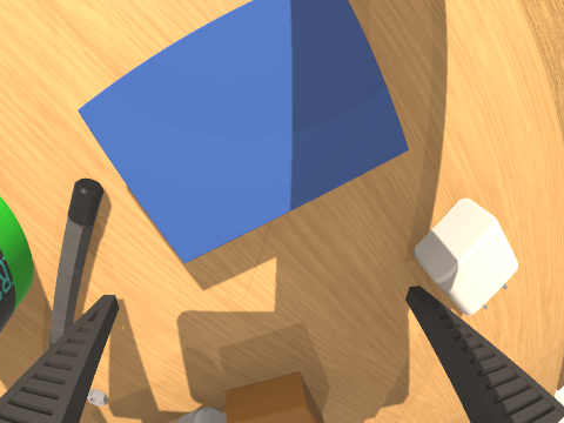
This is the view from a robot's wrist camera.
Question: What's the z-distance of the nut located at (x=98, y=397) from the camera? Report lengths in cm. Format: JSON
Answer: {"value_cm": 12.6}

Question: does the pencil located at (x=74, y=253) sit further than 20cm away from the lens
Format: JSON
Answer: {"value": false}

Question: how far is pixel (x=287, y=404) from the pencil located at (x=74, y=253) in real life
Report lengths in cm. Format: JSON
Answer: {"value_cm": 10.5}

